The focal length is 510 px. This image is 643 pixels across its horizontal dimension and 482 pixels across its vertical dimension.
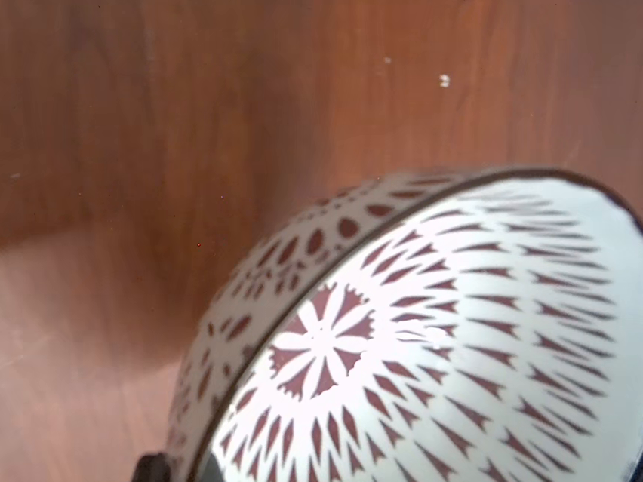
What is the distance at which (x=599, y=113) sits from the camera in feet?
0.99

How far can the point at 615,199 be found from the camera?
0.369 feet

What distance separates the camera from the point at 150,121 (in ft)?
0.45

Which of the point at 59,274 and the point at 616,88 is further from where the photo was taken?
the point at 616,88

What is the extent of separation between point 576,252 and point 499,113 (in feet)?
0.43

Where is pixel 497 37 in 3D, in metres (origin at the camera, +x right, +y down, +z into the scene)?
(0.069, -0.080, 0.230)

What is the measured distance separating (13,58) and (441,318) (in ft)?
0.42

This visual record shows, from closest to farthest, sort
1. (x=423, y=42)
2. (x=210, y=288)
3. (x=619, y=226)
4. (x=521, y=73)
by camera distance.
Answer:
(x=619, y=226), (x=210, y=288), (x=423, y=42), (x=521, y=73)

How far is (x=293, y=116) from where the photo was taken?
0.559 feet

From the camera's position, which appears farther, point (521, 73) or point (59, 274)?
point (521, 73)

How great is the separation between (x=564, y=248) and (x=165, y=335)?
109 millimetres

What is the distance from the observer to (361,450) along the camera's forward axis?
0.16 m

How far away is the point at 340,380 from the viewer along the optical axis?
0.15 meters

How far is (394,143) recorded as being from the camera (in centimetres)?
20.6

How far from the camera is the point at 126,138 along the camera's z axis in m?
0.13

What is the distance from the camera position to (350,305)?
146 mm

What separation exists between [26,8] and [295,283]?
0.298 ft

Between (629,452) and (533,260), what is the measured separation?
4.6 cm

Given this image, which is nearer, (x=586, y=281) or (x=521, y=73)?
(x=586, y=281)

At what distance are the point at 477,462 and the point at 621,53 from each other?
23.0 centimetres

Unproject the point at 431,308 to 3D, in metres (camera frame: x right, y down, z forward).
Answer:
(0.027, 0.016, 0.151)

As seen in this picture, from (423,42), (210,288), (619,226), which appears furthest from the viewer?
(423,42)

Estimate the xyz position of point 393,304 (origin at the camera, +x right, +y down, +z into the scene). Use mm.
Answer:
(17, 15, 150)
